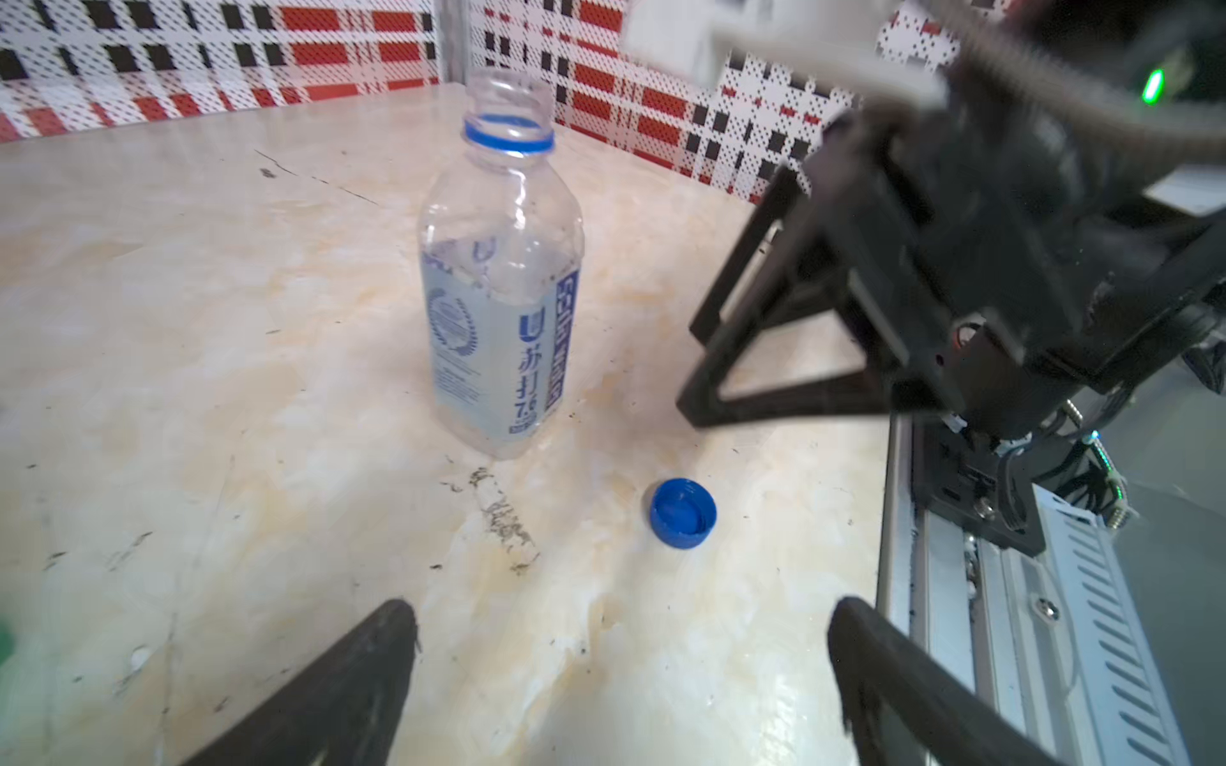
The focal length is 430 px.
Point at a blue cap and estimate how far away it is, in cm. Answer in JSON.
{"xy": [683, 506], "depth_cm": 22.5}
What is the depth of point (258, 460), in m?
0.204
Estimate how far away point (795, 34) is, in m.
0.116
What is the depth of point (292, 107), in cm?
50.1
